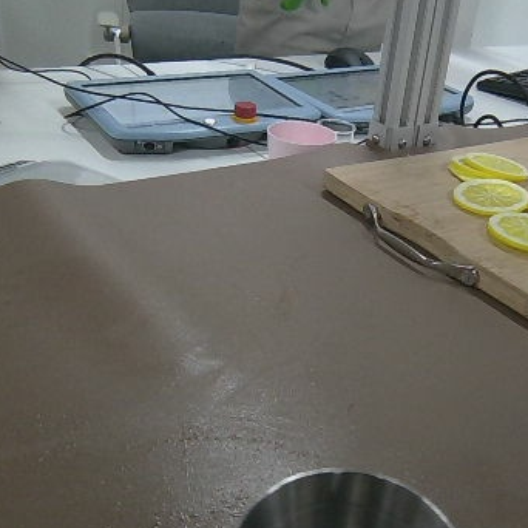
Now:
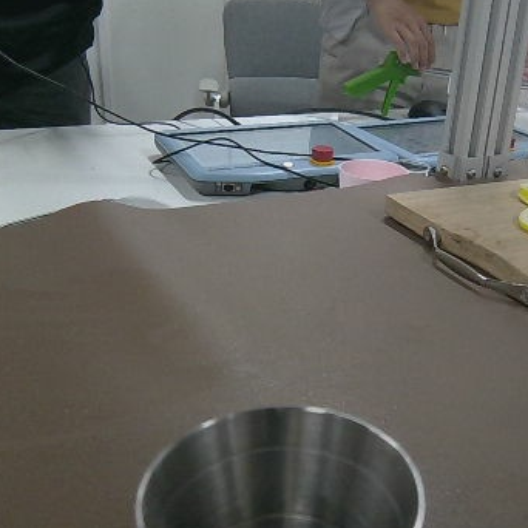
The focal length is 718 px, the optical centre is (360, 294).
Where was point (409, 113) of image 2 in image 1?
[327, 60]
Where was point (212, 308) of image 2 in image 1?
[166, 297]
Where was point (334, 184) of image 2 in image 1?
[257, 142]
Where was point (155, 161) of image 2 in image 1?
[67, 115]
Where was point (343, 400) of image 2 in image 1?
[308, 392]
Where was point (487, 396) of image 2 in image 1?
[438, 380]
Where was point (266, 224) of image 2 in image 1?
[206, 201]
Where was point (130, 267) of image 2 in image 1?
[75, 254]
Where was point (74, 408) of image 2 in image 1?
[46, 413]
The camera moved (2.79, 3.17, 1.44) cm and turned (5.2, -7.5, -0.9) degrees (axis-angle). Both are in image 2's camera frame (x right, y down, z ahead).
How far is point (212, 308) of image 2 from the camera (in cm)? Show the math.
In image 1: (166, 297)
Lens distortion: small
Corrected for the turn = (166, 297) rotated by (-5.2, 7.5, 0.9) degrees = (263, 359)
Disparity in x = 263 − 212 = 51 px
Pixels from centre = 263 − 360 = -97 px
Depth = (focal length × move right − pixels from centre × move ahead) ÷ disparity = (718 × 2.79 − (-97) × 1.44) ÷ 51 = (2003.22 − (-139.68)) ÷ 51 = 2142.9 ÷ 51 = 42.0 cm
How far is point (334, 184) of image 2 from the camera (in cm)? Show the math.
In image 1: (257, 142)
Lens distortion: small
Corrected for the turn = (257, 142) rotated by (-5.2, 7.5, 0.9) degrees = (354, 209)
Disparity in y = 209 − 184 = 25 px
Pixels from centre = 209 − 294 = -85 px
Depth = (focal length × move down − pixels from centre × move ahead) ÷ disparity = (718 × 3.17 − (-85) × 1.44) ÷ 25 = (2276.06 − (-122.4)) ÷ 25 = 2398.46 ÷ 25 = 95.9 cm
